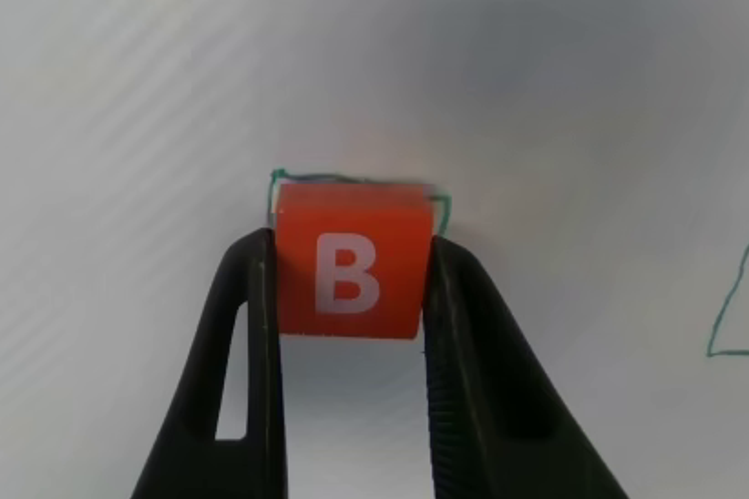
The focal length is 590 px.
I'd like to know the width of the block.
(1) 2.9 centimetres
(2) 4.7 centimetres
(1)
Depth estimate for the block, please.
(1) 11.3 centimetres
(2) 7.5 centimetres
(1)
